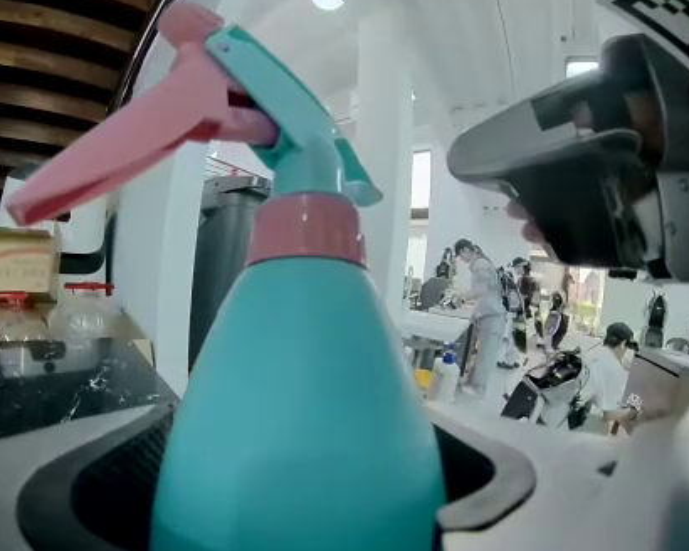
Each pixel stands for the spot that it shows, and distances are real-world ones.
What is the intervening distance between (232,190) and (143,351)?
0.622 m

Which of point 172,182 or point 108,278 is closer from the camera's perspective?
point 172,182

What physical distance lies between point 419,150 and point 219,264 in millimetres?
7023

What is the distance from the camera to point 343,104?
552.0 cm

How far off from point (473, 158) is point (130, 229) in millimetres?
1148

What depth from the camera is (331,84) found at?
192.44 inches

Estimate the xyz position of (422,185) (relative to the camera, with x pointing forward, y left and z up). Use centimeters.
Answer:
(648.4, -207.7, 233.3)

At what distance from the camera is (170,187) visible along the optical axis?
1.756ft

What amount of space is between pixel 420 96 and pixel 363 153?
1.409 metres

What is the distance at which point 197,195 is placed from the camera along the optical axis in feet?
1.974

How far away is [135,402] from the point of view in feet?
0.555

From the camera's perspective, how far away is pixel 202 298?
819 millimetres

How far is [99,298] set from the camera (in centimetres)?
65.6

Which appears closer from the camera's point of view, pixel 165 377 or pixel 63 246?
pixel 165 377

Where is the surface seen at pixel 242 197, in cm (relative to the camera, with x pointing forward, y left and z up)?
(86.2, 36.7, 29.4)

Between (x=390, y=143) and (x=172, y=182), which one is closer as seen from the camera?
(x=172, y=182)

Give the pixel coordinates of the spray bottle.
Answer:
[294, 477]

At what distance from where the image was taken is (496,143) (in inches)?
5.11
